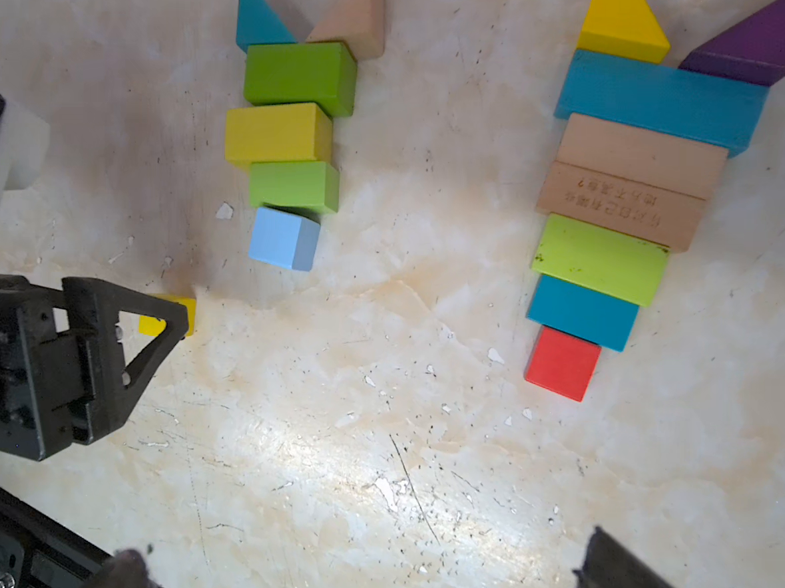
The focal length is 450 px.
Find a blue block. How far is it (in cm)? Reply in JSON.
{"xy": [690, 104], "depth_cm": 22.0}
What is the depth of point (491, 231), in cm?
26.2
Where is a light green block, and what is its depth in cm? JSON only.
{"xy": [592, 257], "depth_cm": 23.4}
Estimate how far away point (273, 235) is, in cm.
26.9
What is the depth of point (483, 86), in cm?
26.2
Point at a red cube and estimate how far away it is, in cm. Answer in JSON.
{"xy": [565, 356], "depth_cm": 23.9}
